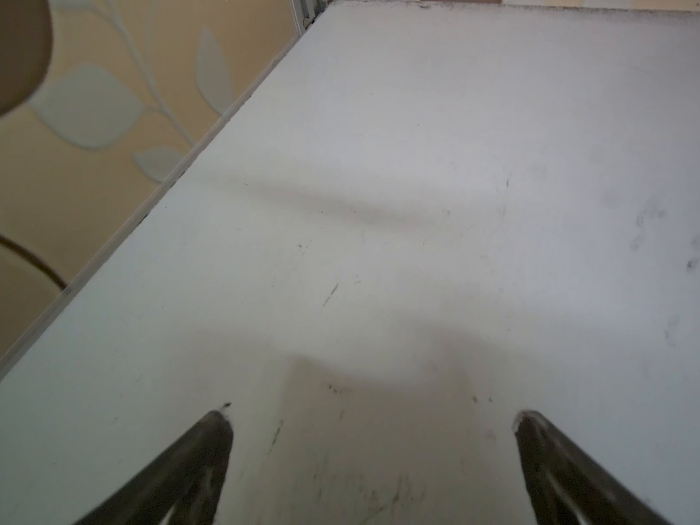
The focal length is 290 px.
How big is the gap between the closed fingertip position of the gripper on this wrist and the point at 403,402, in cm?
3.6

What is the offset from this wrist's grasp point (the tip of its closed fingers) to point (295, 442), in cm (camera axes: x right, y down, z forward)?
(-3.0, 2.0, 3.2)

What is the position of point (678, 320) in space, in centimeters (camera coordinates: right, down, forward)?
(15.1, 2.5, 12.1)

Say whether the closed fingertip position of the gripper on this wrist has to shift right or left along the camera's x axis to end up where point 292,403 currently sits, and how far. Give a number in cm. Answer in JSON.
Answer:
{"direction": "left", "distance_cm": 3.3}

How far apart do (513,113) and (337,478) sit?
24.2cm

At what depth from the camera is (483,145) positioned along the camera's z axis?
19.6cm

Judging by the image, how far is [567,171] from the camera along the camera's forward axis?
0.173 metres

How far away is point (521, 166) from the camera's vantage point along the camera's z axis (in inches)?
7.15

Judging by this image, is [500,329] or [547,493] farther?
[500,329]

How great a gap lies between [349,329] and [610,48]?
0.314 metres

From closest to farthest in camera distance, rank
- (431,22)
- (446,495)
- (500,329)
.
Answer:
(446,495) < (500,329) < (431,22)

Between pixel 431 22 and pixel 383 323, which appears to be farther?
pixel 431 22

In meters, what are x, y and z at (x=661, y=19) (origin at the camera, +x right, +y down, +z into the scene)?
(0.287, -0.208, 0.243)

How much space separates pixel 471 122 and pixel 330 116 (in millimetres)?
111

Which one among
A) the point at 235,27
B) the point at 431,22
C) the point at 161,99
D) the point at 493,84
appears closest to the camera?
the point at 493,84

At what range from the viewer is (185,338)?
0.523 ft

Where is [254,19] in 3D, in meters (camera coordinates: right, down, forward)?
(-0.108, -0.261, 0.347)

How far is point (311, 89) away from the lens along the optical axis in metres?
0.263

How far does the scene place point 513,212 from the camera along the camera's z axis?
164mm

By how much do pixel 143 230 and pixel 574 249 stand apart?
26.2cm

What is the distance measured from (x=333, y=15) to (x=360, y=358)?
36.6 centimetres

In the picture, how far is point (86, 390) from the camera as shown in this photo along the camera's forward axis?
0.154 metres

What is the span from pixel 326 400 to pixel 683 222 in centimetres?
20.7

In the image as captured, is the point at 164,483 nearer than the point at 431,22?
Yes

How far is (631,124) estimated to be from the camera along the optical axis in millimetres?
185

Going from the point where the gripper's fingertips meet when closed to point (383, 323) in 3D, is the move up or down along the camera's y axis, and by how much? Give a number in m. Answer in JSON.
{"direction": "up", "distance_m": 0.022}

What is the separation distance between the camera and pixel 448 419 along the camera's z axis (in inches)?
4.69
